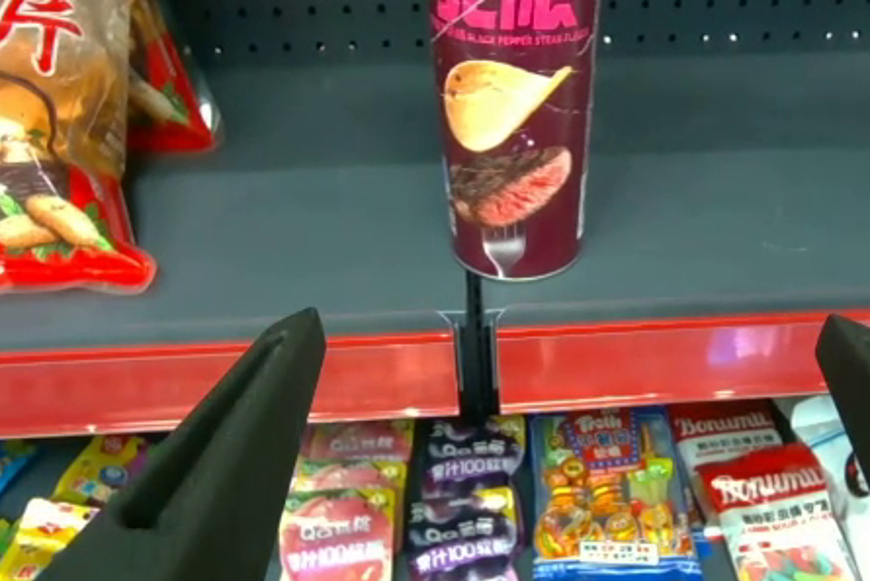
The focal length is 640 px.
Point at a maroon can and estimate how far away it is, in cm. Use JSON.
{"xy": [513, 45], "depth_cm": 21.8}
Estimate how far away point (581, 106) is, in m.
0.246
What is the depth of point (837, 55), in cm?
46.6
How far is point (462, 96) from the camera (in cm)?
23.7
